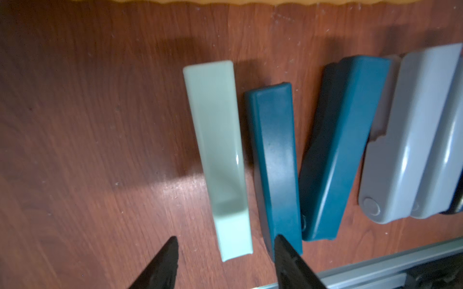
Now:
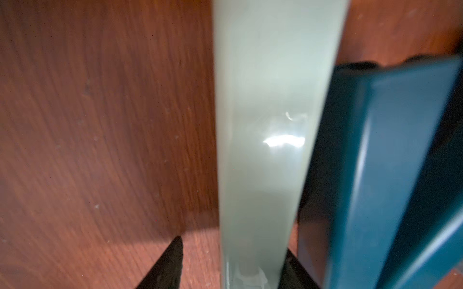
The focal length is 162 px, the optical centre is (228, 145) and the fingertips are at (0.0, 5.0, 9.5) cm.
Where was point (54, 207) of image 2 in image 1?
[88, 186]
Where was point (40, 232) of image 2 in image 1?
[75, 206]
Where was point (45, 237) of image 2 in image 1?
[78, 210]
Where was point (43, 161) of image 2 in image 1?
[86, 153]
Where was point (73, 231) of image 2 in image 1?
[98, 204]
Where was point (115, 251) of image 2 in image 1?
[127, 220]
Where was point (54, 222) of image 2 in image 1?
[86, 197]
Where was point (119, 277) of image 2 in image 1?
[128, 245]
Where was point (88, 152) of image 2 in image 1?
[115, 145]
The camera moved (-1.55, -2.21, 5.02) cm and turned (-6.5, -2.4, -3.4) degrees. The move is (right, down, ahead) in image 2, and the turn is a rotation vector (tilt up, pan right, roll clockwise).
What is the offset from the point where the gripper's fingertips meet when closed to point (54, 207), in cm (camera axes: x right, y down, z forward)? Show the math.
Same point in image 1: (88, 186)
Lens distortion: small
With the camera's turn undone = (88, 186) rotated by (6.5, 2.4, 3.4) degrees = (100, 158)
Disparity in y = 158 - 207 = -49 px
Pixels from centre = 158 - 145 = 13 px
Depth = (focal length × move down - pixels from centre × move ahead) / disparity = (162 × (-2.21) - 13 × 5.02) / (-49) = (-358.02 - 65.26) / (-49) = -423.28 / (-49) = 8.6 cm
Right of the camera ≈ -9.3 cm
Down from the camera ≈ 3.1 cm
From the fingertips = (right, down, depth) - fingertips = (-9.3, 3.1, 8.6) - (0.0, 5.0, 9.5) = (-9.3, -1.9, -0.9) cm
Would the fingertips close on that exact spot? no
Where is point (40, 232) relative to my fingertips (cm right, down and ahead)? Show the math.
Same point in image 1: (75, 206)
Lens distortion: small
With the camera's turn undone = (75, 206) rotated by (6.5, 2.4, 3.4) degrees = (89, 176)
Disparity in y = 176 - 232 = -56 px
Pixels from centre = 176 - 145 = 31 px
Depth = (focal length × move down - pixels from centre × move ahead) / disparity = (162 × (-2.21) - 31 × 5.02) / (-56) = (-358.02 - 155.62) / (-56) = -513.64 / (-56) = 9.2 cm
Right of the camera ≈ -10.7 cm
Down from the camera ≈ 4.6 cm
From the fingertips = (right, down, depth) - fingertips = (-10.7, 4.6, 9.2) - (0.0, 5.0, 9.5) = (-10.7, -0.4, -0.3) cm
Would the fingertips close on that exact spot? no
